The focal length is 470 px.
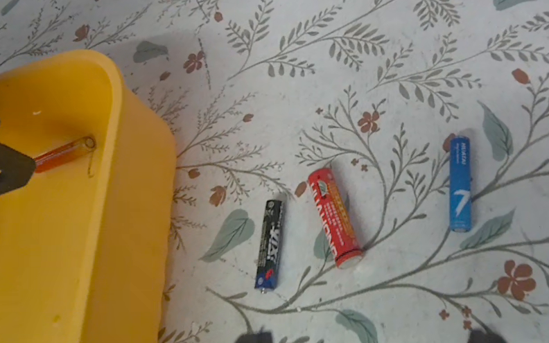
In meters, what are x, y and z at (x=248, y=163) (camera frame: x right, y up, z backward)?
(-0.013, 0.006, -0.286)

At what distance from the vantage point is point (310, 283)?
0.795 feet

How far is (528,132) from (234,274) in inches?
6.58

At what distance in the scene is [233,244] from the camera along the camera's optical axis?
0.272m

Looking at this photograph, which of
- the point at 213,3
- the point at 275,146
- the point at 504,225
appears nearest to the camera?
the point at 504,225

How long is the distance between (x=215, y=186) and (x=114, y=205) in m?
0.065

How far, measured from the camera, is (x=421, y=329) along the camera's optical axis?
0.690ft

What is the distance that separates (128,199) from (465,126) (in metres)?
0.172

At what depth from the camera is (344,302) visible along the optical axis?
0.758 feet

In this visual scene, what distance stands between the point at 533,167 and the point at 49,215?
0.296 metres

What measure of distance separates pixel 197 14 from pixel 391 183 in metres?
0.203

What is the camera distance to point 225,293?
0.865ft

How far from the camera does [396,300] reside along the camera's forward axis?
0.719 feet

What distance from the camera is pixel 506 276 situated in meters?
0.198

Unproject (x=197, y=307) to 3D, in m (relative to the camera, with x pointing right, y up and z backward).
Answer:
(-0.037, -0.064, -0.269)

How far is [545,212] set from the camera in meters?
0.198

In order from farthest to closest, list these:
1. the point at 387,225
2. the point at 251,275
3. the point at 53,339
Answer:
the point at 53,339, the point at 251,275, the point at 387,225

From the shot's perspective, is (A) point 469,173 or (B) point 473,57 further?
(B) point 473,57

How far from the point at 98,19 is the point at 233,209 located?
0.737 feet

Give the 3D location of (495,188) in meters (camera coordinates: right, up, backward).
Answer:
(0.107, -0.008, -0.212)

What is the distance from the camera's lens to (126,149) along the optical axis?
0.256 meters

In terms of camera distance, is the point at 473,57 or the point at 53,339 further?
the point at 53,339

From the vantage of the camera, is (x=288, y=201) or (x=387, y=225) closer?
(x=387, y=225)
